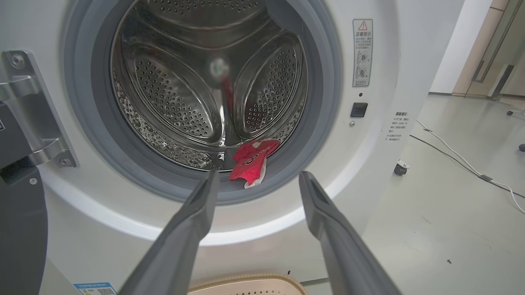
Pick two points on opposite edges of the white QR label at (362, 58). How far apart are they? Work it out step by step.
Physical size ≈ 7.9 cm
Endpoints: (362, 86), (363, 19)
Apparent size = √((363 − 362)² + (86 − 19)²) = 67 px
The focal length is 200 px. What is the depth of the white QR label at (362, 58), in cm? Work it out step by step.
Depth = focal length × physical size ÷ apparent size = 200 × 7.9 ÷ 67 = 23.6 cm
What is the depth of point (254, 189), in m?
0.34
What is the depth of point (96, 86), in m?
0.23
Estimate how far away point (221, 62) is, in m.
0.53
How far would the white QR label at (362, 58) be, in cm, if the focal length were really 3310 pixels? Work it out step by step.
Depth = focal length × physical size ÷ apparent size = 3310 × 7.9 ÷ 67 = 390.3 cm
